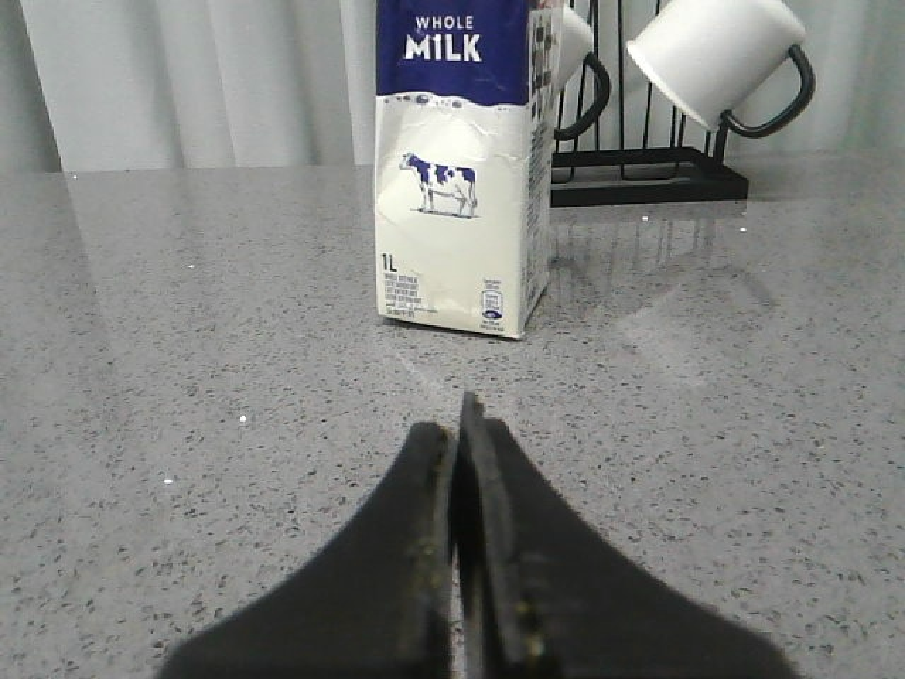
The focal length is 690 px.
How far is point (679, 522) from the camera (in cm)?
22.1
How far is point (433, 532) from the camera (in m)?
0.076
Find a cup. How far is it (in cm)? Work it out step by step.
Location: (709, 53)
Edge pixels: (641, 68), (810, 68)
Span in the image = 810 - 641 = 169 px
Actual span ≈ 11.1 cm
Depth = focal length · actual span / span in the image = 690 · 11.1 / 169 = 45.3 cm
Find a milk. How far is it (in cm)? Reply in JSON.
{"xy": [467, 67], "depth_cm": 28.9}
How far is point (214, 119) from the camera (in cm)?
68.6
